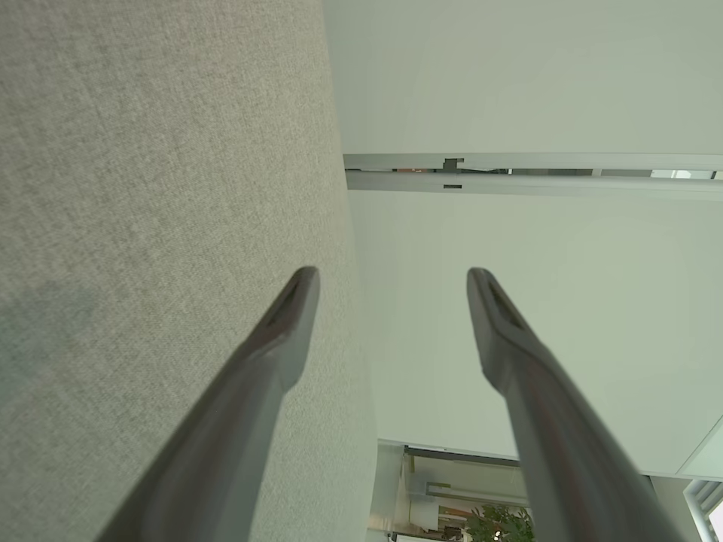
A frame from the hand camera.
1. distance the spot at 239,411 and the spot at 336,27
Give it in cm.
About 65.6 cm.
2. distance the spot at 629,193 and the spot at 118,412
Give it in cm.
About 75.6 cm.
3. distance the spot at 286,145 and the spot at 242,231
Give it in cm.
About 7.5 cm.
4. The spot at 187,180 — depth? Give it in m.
About 0.163 m.
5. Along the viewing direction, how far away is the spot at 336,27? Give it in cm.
About 57.3 cm.
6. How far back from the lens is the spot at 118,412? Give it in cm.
About 14.2 cm.
